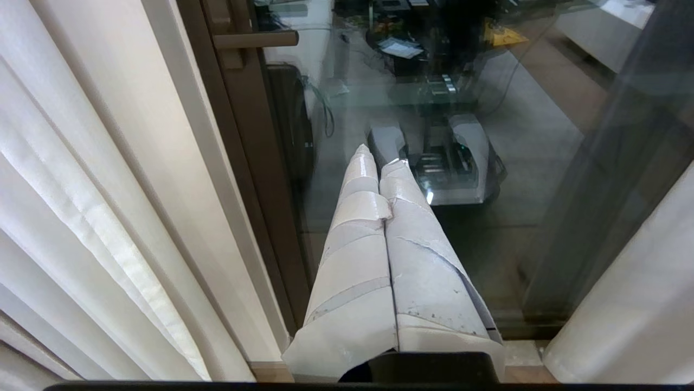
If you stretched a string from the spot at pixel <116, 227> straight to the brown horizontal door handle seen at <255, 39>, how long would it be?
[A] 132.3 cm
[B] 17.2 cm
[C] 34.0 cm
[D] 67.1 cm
C
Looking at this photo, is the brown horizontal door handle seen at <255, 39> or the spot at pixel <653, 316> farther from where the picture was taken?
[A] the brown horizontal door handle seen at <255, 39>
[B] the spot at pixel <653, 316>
B
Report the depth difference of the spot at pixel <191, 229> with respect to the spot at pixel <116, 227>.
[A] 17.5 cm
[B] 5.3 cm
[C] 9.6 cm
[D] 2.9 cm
A
